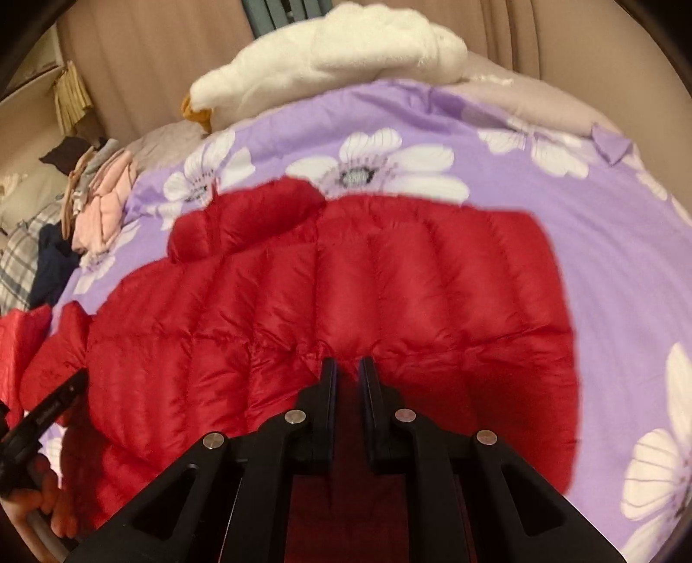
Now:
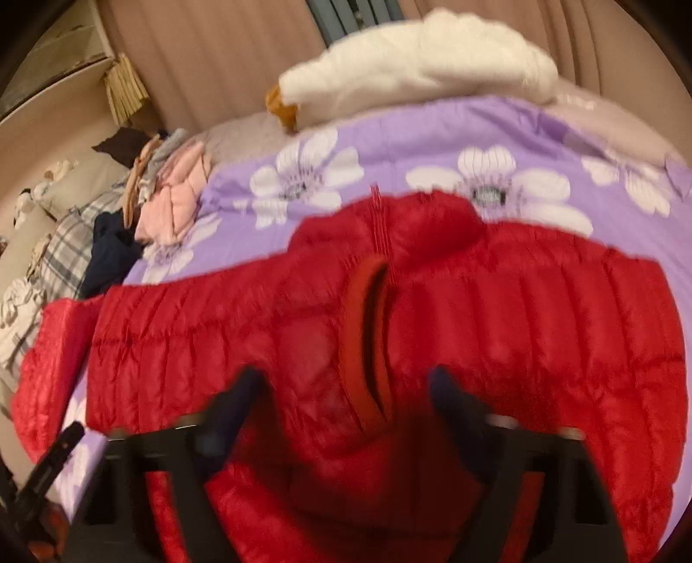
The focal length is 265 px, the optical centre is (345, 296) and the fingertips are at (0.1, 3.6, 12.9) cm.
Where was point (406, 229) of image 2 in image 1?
[229, 217]
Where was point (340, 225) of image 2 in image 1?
[188, 222]
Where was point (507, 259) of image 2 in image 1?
[328, 232]
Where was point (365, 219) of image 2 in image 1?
[204, 213]
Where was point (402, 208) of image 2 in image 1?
[227, 198]
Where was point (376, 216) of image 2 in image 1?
[212, 209]
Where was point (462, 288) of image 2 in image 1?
[258, 266]
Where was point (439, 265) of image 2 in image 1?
[260, 246]
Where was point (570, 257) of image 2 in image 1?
[405, 220]
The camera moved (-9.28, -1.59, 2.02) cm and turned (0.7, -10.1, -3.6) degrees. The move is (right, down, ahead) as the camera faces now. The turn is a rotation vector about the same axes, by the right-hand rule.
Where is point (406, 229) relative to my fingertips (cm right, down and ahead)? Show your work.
Same point in image 1: (229, 217)
Lens distortion: too large to triangulate
Depth ≈ 17.7 cm
Right of the camera ≈ 4.3 cm
Down from the camera ≈ -4.6 cm
Offset = (right, down, depth) - fingertips = (4.3, -4.6, 17.7) - (0.1, 3.6, 12.9) = (4.2, -8.2, 4.8) cm
Between the fingers? no
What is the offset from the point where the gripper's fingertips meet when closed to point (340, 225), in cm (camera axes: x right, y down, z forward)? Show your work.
Same point in image 1: (188, 222)
Lens distortion: too large to triangulate
Depth ≈ 20.5 cm
Right of the camera = (x - centre x) · depth / focal length = (340 - 345) · 20.5 / 265 = -0.4 cm
Down from the camera = (y - centre y) · depth / focal length = (225 - 296) · 20.5 / 265 = -5.5 cm
Offset = (right, down, depth) - fingertips = (-0.4, -5.5, 20.5) - (0.1, 3.6, 12.9) = (-0.5, -9.1, 7.6) cm
Between the fingers? no
